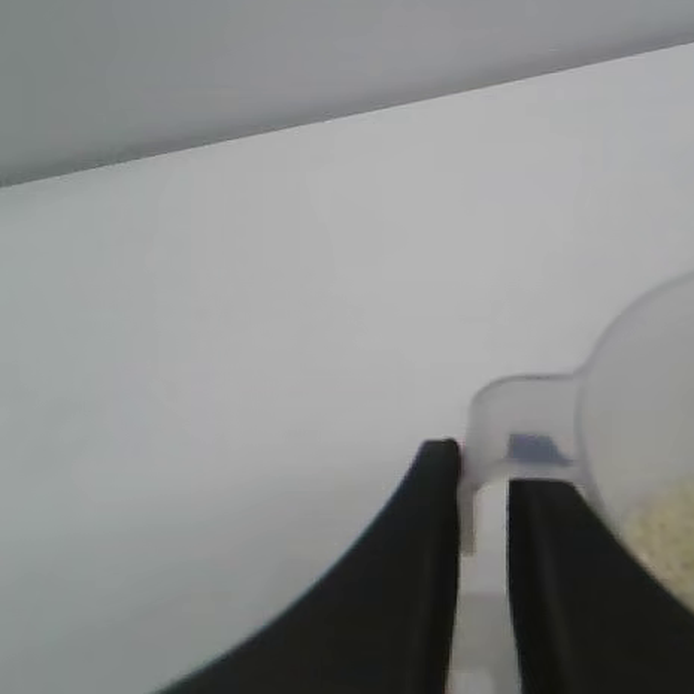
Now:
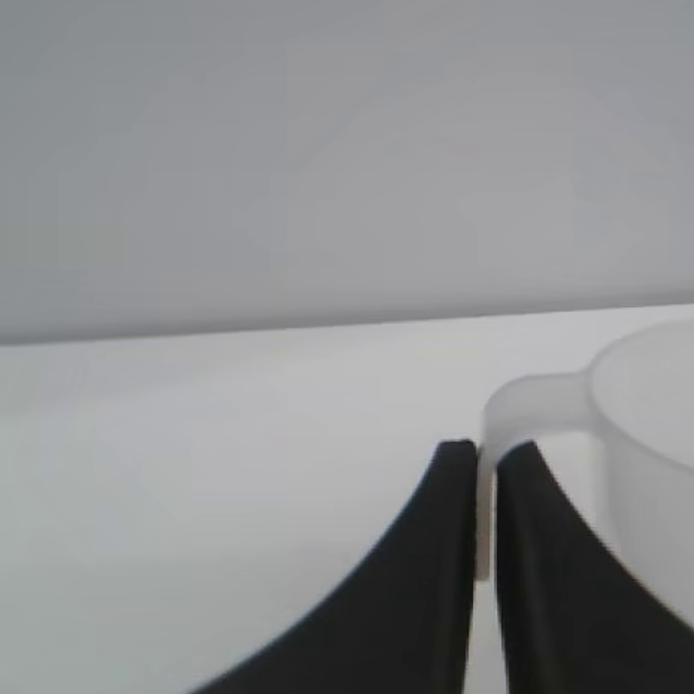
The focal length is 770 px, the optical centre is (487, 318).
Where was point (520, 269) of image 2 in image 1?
[305, 67]
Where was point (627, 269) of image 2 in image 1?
[427, 54]
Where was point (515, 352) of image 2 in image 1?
[313, 155]
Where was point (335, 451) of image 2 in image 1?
[104, 281]
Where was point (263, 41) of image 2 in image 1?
out of view
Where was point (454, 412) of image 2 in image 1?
[247, 221]
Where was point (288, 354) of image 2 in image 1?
[36, 197]
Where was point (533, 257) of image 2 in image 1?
[318, 50]
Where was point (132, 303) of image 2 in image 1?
out of view
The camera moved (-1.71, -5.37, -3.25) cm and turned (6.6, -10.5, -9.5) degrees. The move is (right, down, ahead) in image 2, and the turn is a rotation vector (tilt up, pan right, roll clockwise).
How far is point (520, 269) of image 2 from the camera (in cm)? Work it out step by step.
Match in image 1: (305, 67)
Lens distortion: small
Corrected for the turn = (305, 67) rotated by (-6.6, 10.5, 9.5) degrees = (486, 152)
Disparity in y = 152 - 269 = -117 px
Pixels from centre = 152 - 318 = -166 px
Depth = (focal length * move down - pixels from centre * move ahead) / disparity = (770 * (-5.37) - (-166) * (-3.25)) / (-117) = (-4134.9 - 539.5) / (-117) = -4674.4 / (-117) = 40.0 cm
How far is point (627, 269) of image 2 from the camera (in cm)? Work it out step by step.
Match in image 1: (427, 54)
Lens distortion: small
Corrected for the turn = (427, 54) rotated by (-6.6, 10.5, 9.5) degrees = (604, 154)
Disparity in y = 154 - 269 = -115 px
Pixels from centre = 154 - 318 = -164 px
Depth = (focal length * move down - pixels from centre * move ahead) / disparity = (770 * (-5.37) - (-164) * (-3.25)) / (-115) = (-4134.9 - 533) / (-115) = -4667.9 / (-115) = 40.6 cm
